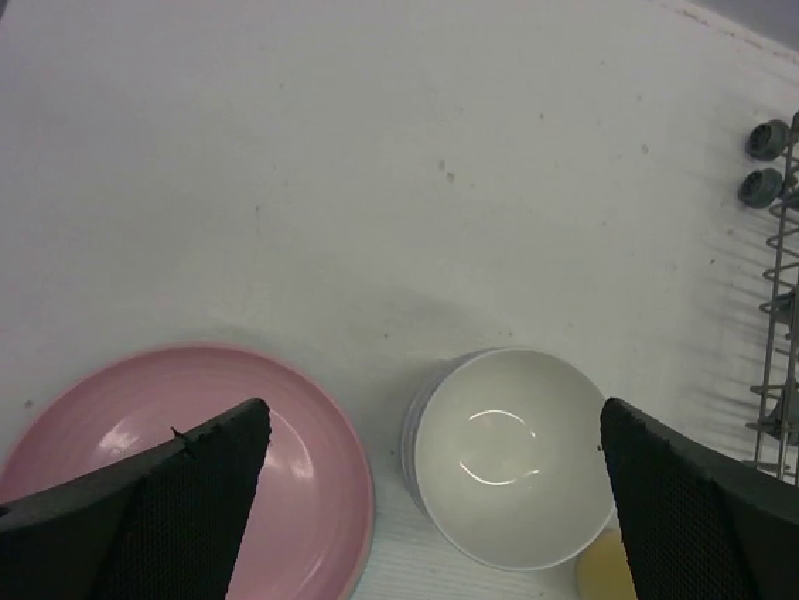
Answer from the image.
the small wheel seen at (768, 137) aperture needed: 34 mm
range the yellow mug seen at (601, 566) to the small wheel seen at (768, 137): 390 mm
